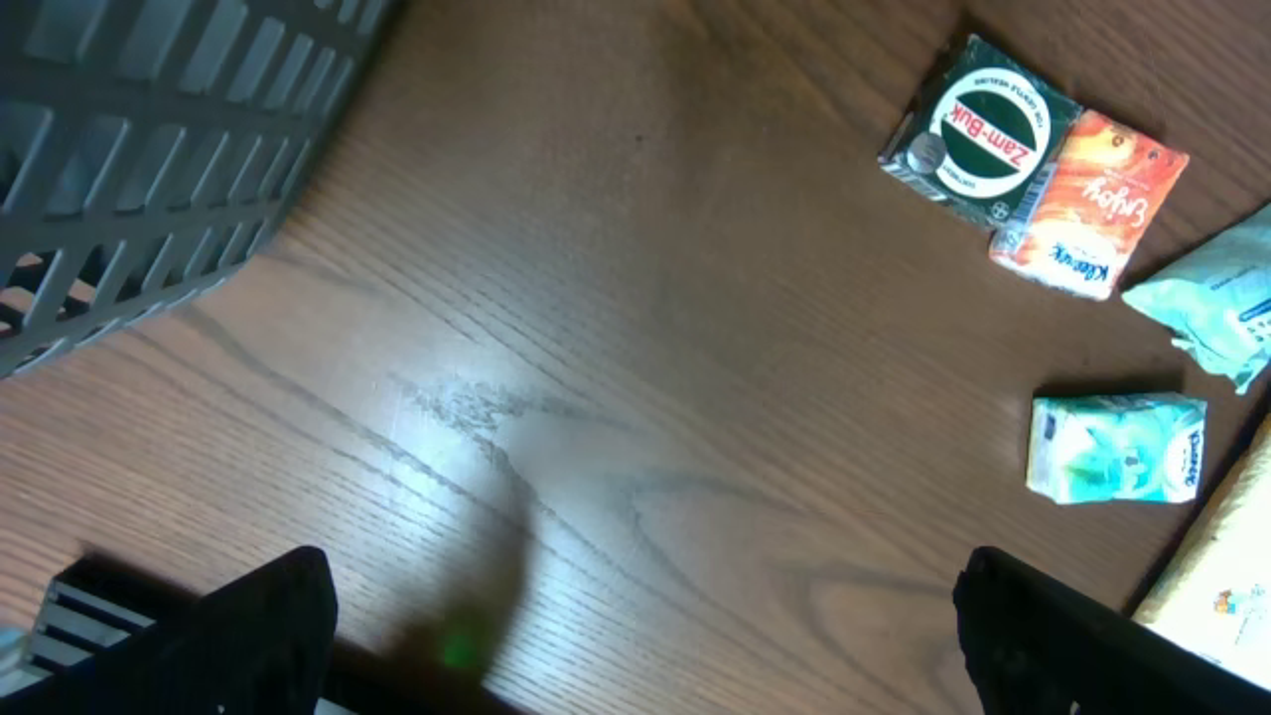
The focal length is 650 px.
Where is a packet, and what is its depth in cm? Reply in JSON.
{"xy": [1119, 443], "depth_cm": 31.8}
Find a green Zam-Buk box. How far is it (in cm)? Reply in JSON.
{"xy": [978, 140], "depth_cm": 28.9}
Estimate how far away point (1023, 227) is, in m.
0.30
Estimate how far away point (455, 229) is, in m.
0.31
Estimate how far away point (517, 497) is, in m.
0.34
